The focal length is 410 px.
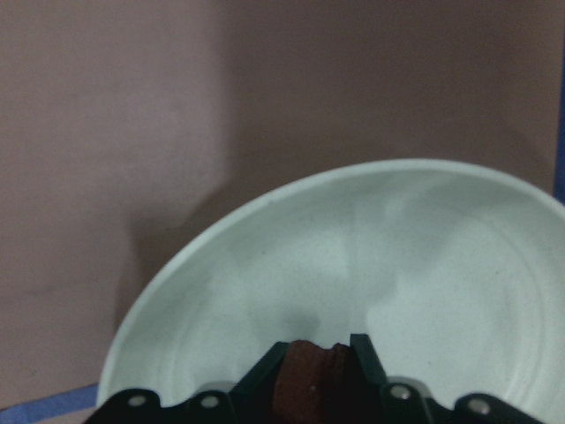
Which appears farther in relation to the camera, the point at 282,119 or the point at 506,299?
the point at 506,299

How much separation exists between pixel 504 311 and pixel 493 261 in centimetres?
2.4

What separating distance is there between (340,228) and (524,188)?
68 millimetres

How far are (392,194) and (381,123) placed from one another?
0.96 inches

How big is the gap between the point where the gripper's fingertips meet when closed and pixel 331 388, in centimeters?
3.3

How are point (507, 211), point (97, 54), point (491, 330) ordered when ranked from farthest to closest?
point (491, 330) > point (507, 211) > point (97, 54)

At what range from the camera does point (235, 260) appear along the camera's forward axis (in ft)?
0.45

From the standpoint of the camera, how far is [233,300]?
0.14 meters

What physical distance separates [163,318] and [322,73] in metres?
0.10

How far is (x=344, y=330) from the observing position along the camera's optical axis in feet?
0.51

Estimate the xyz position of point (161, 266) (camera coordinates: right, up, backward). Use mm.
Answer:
(-44, -19, -144)

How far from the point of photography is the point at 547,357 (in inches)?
6.49

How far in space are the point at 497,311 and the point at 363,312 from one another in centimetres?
5.5

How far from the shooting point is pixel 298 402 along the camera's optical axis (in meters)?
0.12

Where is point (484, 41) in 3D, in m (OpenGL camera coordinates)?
(0.065, 0.055, -0.133)

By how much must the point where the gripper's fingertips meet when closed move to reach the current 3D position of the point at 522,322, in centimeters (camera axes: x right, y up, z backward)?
(8.2, 1.4, -0.1)

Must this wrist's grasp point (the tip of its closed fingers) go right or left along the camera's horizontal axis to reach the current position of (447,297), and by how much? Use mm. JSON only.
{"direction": "right", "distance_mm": 50}

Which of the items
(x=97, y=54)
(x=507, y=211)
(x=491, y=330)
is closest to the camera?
(x=97, y=54)

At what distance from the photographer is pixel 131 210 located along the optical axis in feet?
0.44

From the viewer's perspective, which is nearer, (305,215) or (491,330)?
(305,215)

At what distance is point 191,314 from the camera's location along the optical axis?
0.463 feet

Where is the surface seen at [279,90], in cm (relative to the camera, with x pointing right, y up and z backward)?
(-0.2, 3.8, -12.9)

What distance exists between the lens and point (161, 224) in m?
0.14

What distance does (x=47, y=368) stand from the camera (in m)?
0.15

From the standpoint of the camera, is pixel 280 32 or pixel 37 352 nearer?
pixel 280 32
